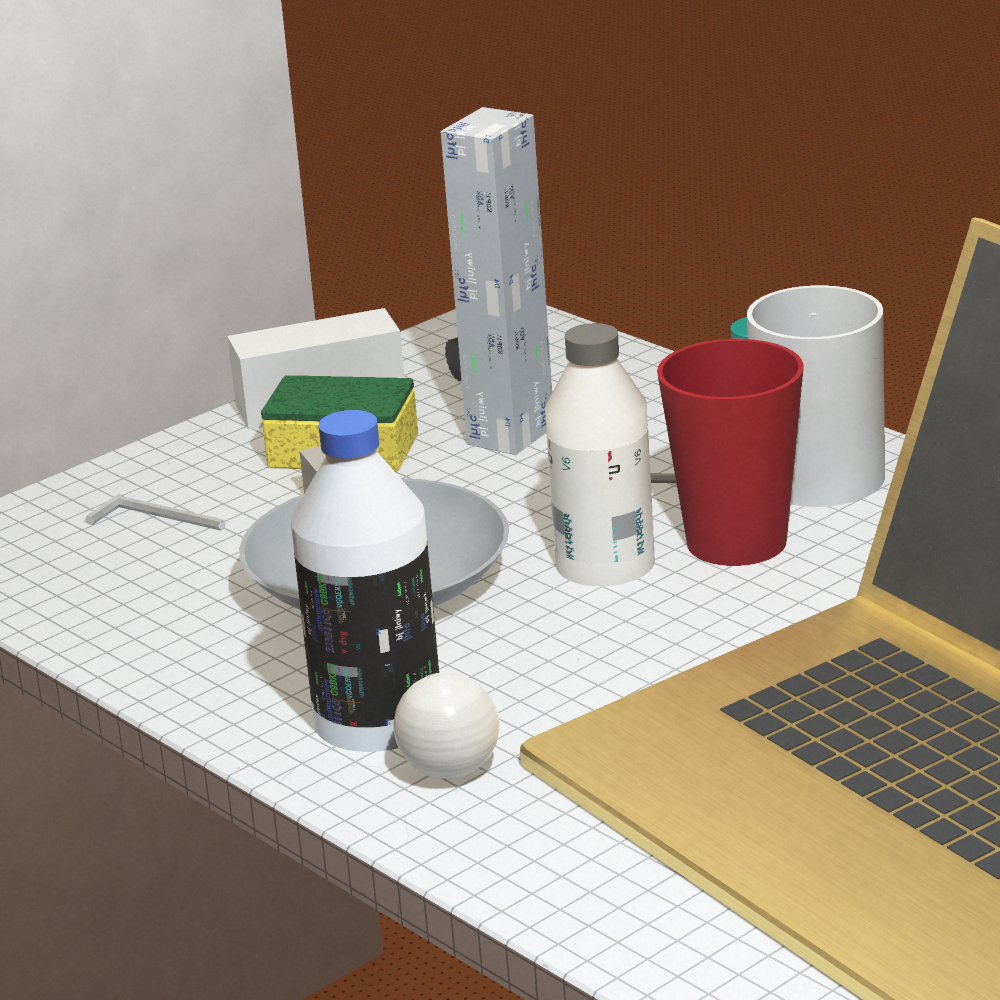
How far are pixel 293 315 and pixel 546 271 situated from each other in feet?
5.567

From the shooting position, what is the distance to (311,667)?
5.008 ft

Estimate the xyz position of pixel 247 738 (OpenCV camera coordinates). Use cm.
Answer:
(-13.4, 12.7, 154.9)

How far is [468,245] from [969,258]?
0.347 m

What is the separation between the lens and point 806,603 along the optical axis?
163.7 centimetres

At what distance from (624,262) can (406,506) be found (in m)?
2.503

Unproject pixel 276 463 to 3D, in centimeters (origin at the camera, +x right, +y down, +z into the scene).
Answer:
(-14.1, -2.3, 183.8)

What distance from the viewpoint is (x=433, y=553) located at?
5.622 ft

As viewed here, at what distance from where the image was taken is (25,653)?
64.94 inches

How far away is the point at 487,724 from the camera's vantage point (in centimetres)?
147.6

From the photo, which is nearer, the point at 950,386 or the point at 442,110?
the point at 950,386

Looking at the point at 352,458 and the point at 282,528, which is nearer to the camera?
the point at 352,458

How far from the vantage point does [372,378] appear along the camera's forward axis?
6.092 feet

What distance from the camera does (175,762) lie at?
61.12 inches

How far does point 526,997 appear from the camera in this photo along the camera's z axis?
137.1 centimetres

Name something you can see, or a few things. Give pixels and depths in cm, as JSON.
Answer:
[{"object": "box", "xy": [498, 277], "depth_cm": 178.1}, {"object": "mug", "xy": [831, 388], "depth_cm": 170.7}]

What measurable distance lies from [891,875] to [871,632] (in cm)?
23.2

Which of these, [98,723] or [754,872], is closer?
[754,872]
